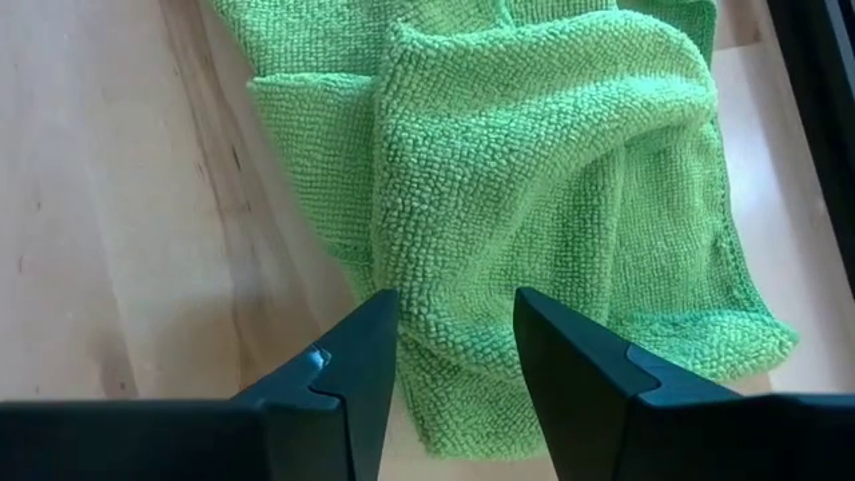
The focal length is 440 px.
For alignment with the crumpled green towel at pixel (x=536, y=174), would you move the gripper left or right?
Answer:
Right.
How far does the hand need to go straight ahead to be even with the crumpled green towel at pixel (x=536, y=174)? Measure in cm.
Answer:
2.0 cm.
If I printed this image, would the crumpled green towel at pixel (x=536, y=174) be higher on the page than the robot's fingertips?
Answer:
Yes.
